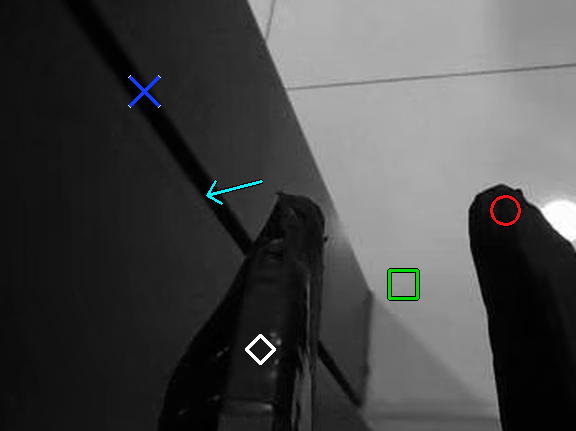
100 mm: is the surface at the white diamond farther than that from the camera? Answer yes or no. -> No
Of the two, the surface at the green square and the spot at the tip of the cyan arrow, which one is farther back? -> The surface at the green square
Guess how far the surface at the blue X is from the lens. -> Approximately 316 mm
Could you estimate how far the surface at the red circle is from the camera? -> Approximately 91 mm
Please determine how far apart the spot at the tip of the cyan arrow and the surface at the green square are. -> Approximately 480 mm
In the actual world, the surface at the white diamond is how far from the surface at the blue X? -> Approximately 262 mm
